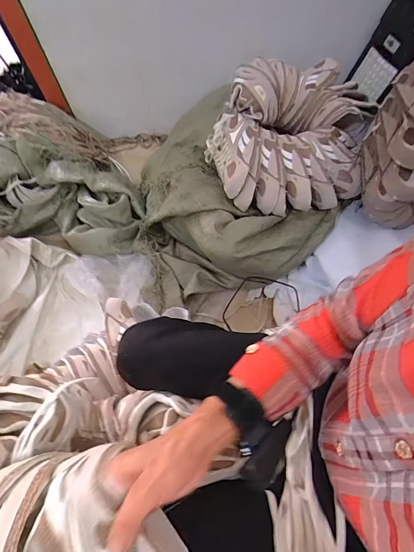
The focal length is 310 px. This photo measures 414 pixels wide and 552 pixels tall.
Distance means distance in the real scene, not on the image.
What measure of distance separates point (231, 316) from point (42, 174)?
788 mm

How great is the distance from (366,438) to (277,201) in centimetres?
66.9

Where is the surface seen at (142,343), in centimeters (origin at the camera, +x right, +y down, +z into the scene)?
(-9.7, 10.1, 46.4)

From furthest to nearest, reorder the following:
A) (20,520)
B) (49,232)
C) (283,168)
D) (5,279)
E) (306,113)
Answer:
(49,232), (5,279), (306,113), (283,168), (20,520)

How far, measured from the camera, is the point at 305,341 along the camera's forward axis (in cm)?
32.6

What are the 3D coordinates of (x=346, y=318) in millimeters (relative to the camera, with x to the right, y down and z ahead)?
(144, 44, 320)

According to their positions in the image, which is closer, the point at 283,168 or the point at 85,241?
the point at 283,168

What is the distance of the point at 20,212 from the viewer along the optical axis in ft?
3.24

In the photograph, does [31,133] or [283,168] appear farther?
[31,133]

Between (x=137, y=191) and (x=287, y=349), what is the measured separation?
3.161ft

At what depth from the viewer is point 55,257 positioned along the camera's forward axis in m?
1.03

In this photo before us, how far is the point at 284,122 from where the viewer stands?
930 millimetres

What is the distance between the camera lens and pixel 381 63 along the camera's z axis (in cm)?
113.5

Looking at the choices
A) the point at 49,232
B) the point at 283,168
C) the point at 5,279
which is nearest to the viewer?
the point at 283,168

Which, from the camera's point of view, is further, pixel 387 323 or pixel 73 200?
pixel 73 200

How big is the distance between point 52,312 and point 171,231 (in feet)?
1.47

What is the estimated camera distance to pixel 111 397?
0.58 metres

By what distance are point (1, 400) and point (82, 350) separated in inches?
10.23

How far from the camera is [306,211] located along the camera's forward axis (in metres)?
0.84

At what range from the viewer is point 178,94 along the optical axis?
1246mm

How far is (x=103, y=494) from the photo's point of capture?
249 mm

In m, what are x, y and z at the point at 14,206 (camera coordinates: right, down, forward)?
(-0.648, -0.234, 1.056)

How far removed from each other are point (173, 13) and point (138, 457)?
0.94 m
